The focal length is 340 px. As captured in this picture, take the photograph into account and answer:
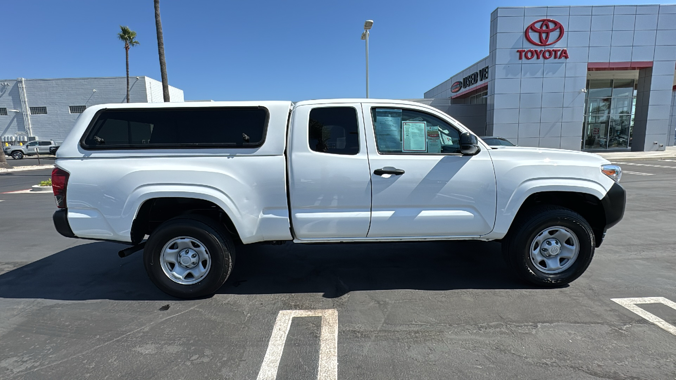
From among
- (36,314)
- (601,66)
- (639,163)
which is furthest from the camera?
(601,66)

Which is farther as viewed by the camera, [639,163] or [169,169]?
[639,163]

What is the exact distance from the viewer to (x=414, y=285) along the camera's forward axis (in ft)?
12.4

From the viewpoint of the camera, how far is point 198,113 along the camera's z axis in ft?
11.4

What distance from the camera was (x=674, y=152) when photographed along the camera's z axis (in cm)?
2308

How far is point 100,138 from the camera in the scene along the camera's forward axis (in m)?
3.43

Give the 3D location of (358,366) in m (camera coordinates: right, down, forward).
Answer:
(0.15, 1.26, 2.45)

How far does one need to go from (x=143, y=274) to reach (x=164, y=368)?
83.1 inches

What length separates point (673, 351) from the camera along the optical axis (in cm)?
254

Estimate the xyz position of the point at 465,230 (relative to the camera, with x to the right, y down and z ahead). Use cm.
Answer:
(131, 41, 354)

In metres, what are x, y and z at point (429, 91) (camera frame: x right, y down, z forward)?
(10.97, -11.78, 41.28)

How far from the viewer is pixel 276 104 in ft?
11.6

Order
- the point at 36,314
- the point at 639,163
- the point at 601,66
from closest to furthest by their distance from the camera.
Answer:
the point at 36,314 → the point at 639,163 → the point at 601,66

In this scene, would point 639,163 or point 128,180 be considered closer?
point 128,180

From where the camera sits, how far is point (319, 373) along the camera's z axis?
238 cm

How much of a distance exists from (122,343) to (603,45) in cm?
2781

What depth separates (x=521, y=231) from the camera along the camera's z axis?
3531 millimetres

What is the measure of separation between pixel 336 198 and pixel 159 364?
1971 millimetres

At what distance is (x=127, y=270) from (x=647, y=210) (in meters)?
9.56

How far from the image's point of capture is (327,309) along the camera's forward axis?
326cm

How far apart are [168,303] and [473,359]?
9.41 ft

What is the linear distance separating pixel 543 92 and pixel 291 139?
76.5 feet

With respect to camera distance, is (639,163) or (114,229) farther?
(639,163)
